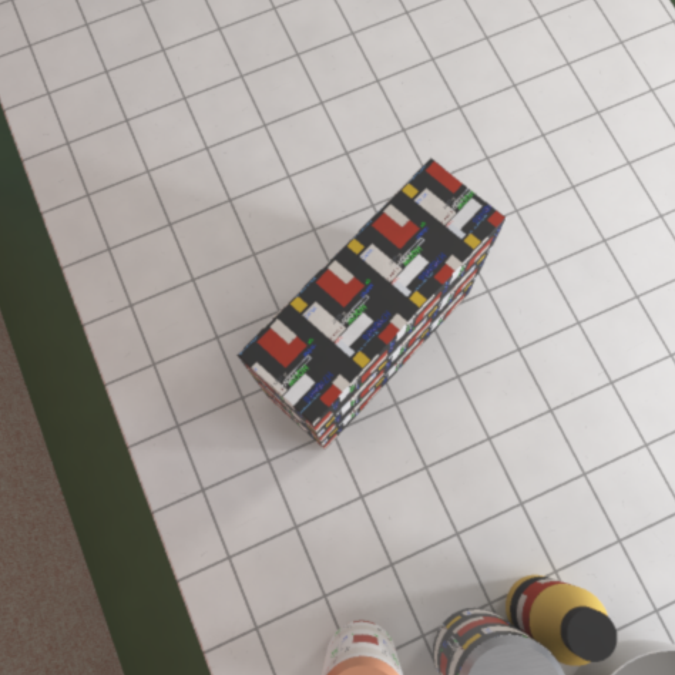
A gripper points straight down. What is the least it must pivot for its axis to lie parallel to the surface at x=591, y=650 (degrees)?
90°

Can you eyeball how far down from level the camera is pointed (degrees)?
73°

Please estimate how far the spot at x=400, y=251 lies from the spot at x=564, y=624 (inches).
9.9 inches

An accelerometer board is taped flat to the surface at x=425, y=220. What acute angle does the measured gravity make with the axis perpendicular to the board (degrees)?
0°

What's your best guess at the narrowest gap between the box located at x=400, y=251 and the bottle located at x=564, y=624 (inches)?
7.1 inches

